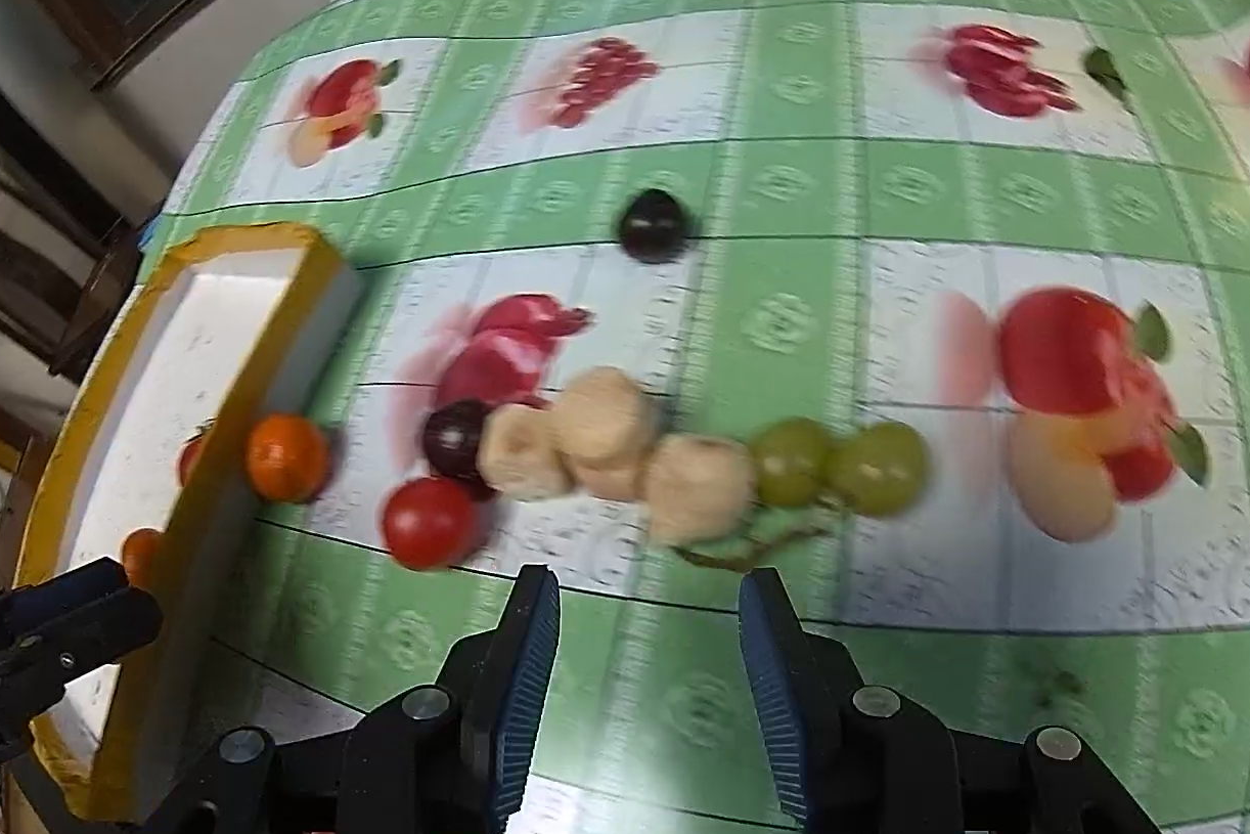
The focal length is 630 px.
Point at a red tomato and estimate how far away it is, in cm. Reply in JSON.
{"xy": [431, 523], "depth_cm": 18.3}
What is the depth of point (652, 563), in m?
0.183
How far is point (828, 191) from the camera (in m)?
0.228
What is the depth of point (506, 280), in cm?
25.4
